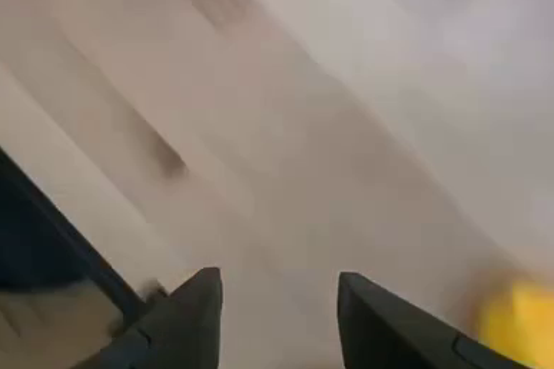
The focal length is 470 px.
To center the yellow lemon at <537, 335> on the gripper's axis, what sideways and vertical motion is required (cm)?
Move 12.0 cm to the right and 6.8 cm down.
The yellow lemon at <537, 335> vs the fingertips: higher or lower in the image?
In the image, the yellow lemon at <537, 335> appears lower than the fingertips.
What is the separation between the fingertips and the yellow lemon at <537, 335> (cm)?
I estimate 15.6 cm.
